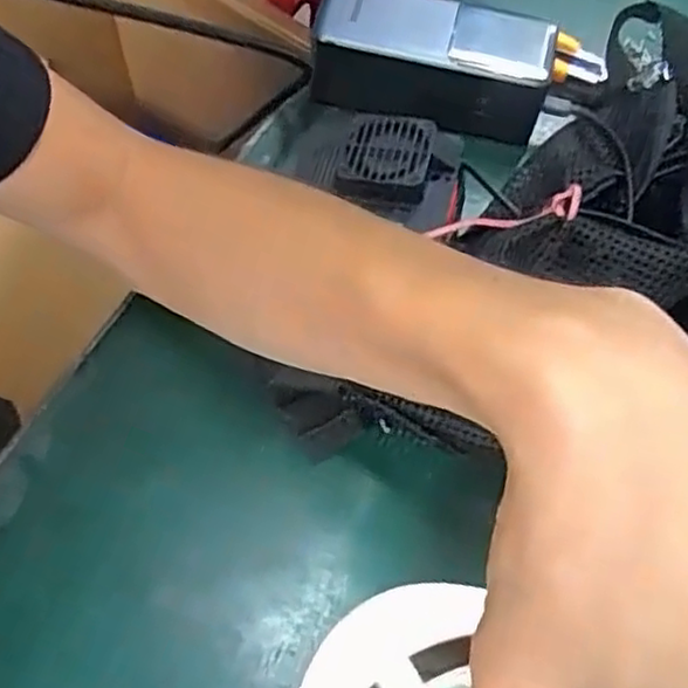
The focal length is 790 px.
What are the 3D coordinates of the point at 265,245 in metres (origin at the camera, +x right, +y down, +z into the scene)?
(-0.026, -0.033, 0.257)

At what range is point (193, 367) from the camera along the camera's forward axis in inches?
14.42

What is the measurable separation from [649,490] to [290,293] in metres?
0.127

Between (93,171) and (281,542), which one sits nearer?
(93,171)

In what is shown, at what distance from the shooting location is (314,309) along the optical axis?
0.772 feet

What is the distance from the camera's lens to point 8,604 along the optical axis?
0.324 m

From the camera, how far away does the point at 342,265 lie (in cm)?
22.4

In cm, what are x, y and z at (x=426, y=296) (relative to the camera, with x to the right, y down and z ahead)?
(2.0, -1.2, 19.4)

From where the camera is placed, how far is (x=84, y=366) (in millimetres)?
368

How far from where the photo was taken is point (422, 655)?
0.777 feet

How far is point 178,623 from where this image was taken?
12.84 inches

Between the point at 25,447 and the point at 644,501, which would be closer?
the point at 644,501

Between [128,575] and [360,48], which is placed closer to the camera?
[128,575]

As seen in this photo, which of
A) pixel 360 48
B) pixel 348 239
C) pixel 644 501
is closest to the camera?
pixel 644 501

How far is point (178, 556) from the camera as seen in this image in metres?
0.337

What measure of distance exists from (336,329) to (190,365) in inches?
6.07

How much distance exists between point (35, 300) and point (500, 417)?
45.9 centimetres

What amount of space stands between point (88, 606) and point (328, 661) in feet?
0.436

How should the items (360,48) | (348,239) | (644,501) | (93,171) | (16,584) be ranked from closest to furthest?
(644,501)
(348,239)
(93,171)
(16,584)
(360,48)

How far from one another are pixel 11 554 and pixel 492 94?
12.62 inches

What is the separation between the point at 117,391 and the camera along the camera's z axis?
0.363 m

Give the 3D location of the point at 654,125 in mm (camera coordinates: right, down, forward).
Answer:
(165, -116, 407)

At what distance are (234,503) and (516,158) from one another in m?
0.250
